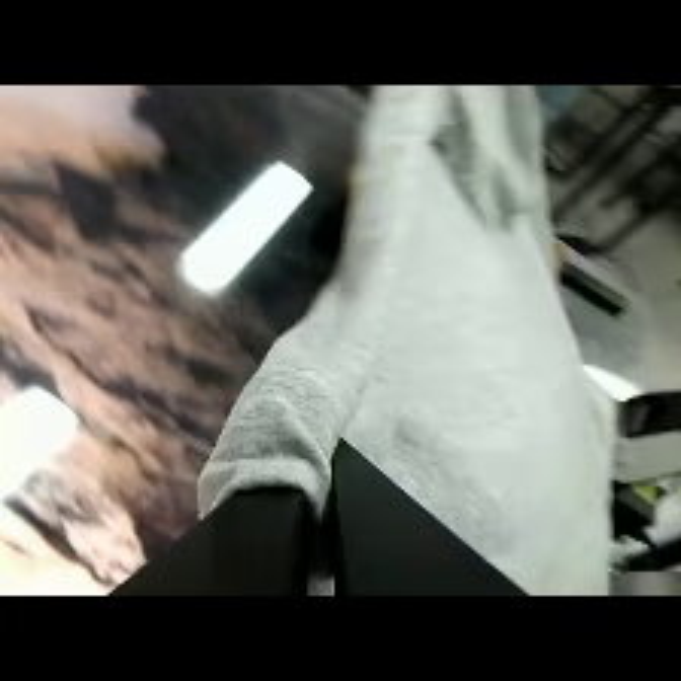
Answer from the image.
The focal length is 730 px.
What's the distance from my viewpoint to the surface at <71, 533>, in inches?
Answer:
Around 23.1 inches
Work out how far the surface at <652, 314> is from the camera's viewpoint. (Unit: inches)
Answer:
Around 47.5 inches
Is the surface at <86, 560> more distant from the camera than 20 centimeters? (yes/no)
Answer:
Yes
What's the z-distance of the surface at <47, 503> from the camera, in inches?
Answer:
Around 23.4 inches
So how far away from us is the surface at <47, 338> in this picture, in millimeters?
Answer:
Around 685 millimeters
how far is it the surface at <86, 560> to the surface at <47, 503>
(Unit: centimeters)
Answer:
Around 5.8 centimeters
